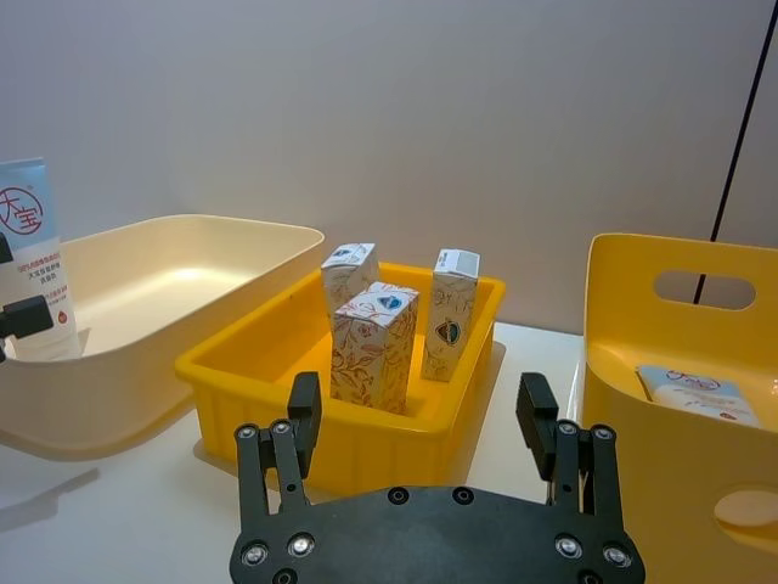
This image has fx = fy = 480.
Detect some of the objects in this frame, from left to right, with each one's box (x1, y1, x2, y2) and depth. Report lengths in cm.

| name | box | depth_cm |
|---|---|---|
| beige plastic basin | [0, 215, 325, 459] | 58.0 |
| yellow plastic bin | [176, 264, 504, 494] | 36.0 |
| floral cardboard box | [321, 243, 378, 327] | 37.7 |
| floral cardboard box | [331, 282, 418, 414] | 28.9 |
| floral cardboard box | [422, 249, 480, 381] | 36.9 |
| yellow plastic bin | [582, 235, 778, 584] | 19.7 |

